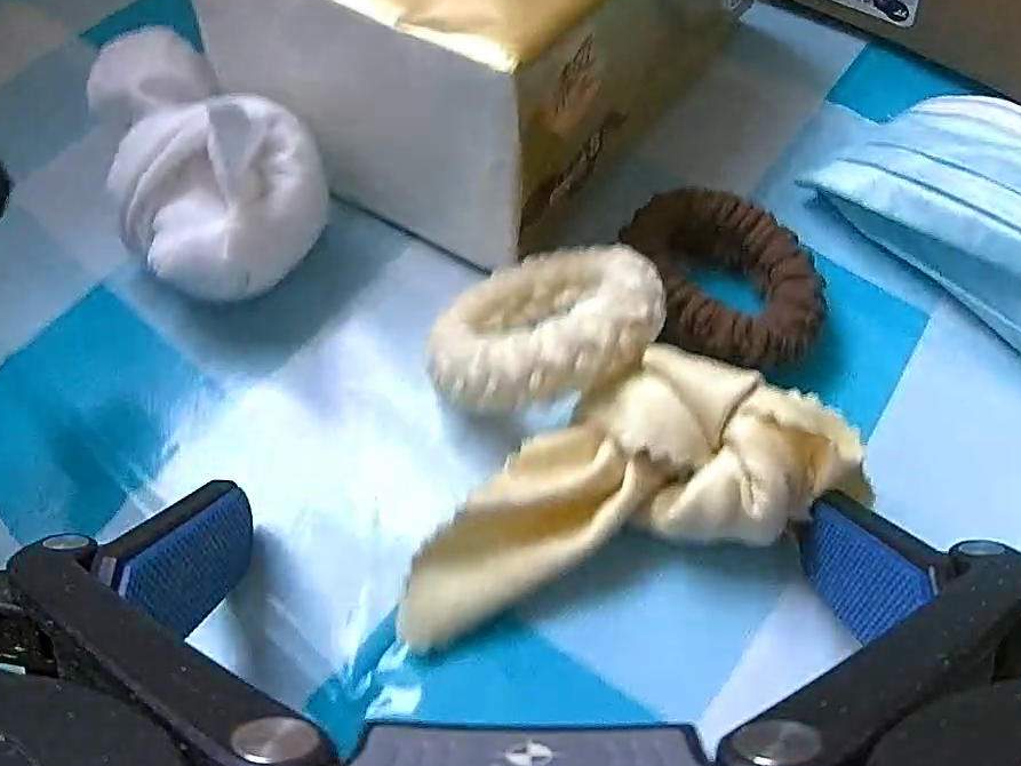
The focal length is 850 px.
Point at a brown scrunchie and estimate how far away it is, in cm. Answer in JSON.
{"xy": [731, 277], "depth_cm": 19.4}
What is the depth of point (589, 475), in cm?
14.3
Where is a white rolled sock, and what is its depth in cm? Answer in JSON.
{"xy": [216, 189], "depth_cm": 17.3}
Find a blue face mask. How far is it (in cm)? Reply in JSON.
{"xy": [982, 223], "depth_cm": 16.9}
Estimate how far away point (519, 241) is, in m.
0.182
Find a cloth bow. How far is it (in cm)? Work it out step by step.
Location: (720, 447)
Opposite edges: (441, 528), (828, 408)
Apparent size = √((828 − 441)² + (528 − 408)²) = 405 px
Physical size ≈ 7.0 cm
Distance from the camera = focal length × physical size ÷ apparent size = 850 × 7.0 ÷ 405 = 14.7 cm
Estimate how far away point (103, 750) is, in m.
0.051
